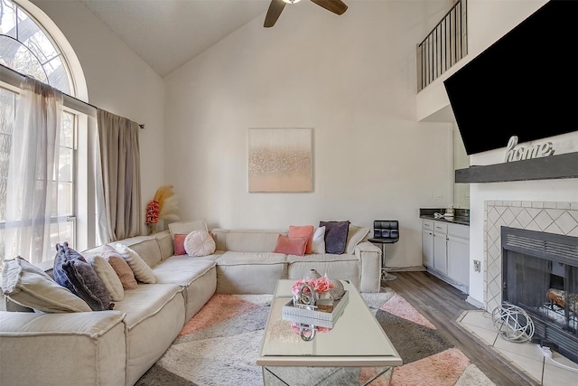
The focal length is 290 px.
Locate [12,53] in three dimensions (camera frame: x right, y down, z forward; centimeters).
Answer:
(-216, -108, 227)

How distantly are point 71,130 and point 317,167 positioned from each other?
3022 mm

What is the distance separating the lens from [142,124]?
154 inches

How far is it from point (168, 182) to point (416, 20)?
178 inches

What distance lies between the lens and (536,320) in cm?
234

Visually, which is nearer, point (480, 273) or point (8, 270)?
point (8, 270)

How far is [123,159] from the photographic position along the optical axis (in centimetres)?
335

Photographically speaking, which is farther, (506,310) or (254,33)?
(254,33)

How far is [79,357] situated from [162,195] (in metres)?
2.99

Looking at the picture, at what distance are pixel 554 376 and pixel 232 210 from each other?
148 inches

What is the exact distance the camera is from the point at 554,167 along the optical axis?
6.37 ft

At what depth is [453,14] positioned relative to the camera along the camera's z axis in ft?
12.8

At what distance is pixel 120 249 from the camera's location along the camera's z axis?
8.46 feet

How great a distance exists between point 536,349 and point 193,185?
13.9 ft

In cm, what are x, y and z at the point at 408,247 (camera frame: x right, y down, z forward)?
(182, 82, 443)

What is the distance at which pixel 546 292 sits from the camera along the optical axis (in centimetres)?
231

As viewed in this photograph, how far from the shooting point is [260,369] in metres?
1.96

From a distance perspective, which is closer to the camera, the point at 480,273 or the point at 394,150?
the point at 480,273

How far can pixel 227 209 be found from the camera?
14.6 feet

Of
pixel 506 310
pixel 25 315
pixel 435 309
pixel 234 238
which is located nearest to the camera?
pixel 25 315

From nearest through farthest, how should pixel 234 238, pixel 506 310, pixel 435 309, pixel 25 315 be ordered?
pixel 25 315
pixel 506 310
pixel 435 309
pixel 234 238

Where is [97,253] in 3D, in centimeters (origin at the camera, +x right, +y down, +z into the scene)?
(-166, 53, 253)

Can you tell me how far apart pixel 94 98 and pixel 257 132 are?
2086 mm
